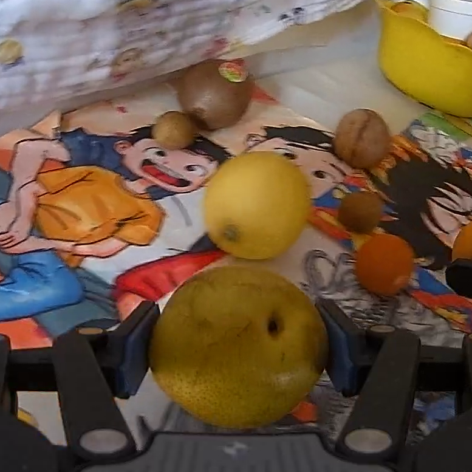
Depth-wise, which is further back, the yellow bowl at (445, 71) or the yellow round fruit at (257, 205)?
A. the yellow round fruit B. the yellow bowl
B
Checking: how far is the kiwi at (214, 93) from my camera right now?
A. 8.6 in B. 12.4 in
B
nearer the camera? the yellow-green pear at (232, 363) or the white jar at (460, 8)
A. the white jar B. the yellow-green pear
B
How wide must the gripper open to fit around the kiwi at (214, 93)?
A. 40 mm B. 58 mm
B
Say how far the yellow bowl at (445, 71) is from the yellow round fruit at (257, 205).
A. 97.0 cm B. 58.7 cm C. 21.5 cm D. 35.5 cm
D
